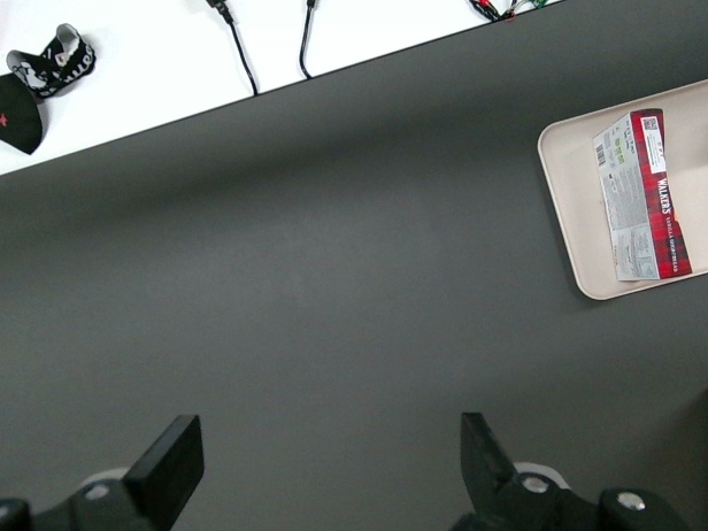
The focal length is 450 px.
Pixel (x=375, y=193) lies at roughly six hundred seventy-eight millimetres from the camera.
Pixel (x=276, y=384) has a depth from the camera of six hundred eighty-one millimetres.
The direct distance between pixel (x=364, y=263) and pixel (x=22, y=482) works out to six hundred fifty-two millimetres.
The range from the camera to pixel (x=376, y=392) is six hundred sixty-four millimetres.
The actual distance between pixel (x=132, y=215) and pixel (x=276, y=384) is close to three hundred fifty-four millimetres.
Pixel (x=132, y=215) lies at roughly seven hundred seventeen millimetres from the camera.
